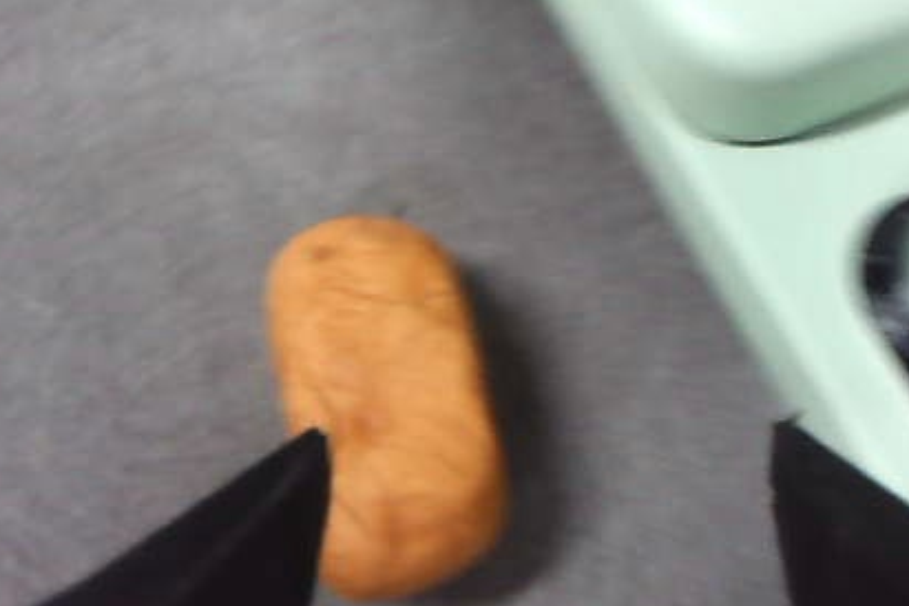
To center on the potato @ (366, 301), the arm must translate left.
Counting only the direction the gripper points, the potato @ (366, 301) is ahead of the jaw tips by 0.10m.
